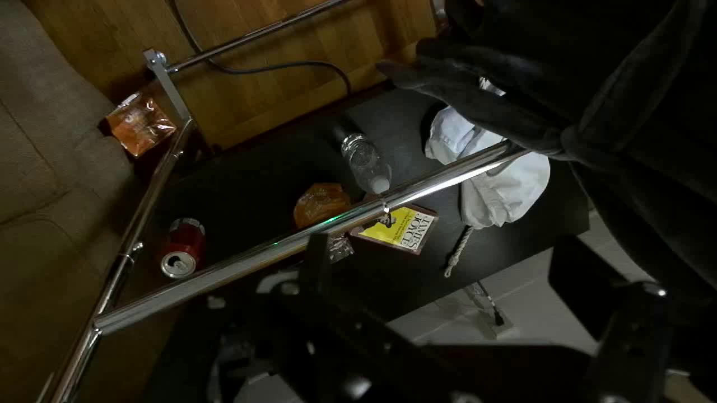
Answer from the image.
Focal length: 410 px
[request] Between the red can located at (184, 247) and the bottle located at (367, 163), how far is it, in inches? Answer in JSON.
[reply] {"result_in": 13.5}
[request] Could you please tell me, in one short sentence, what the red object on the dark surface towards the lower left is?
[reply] It is a red drink can.
[request] Camera distance of pixel (122, 321), in inches? Answer in JSON.
[reply] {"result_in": 15.2}
[request] What distance is the bottle located at (367, 163) from the camera at, in inches? Answer in JSON.
[reply] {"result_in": 28.2}
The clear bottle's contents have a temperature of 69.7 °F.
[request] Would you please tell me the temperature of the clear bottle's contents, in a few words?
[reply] 69.7 °F
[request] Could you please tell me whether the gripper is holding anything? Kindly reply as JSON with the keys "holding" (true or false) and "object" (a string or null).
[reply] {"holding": false, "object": null}
[request] Is the white bag located at (504, 191) or the red can located at (184, 247) the nearer one? Answer in JSON.
[reply] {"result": "red can"}
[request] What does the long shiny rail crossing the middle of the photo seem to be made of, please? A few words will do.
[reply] Shiny, chrome-like metal
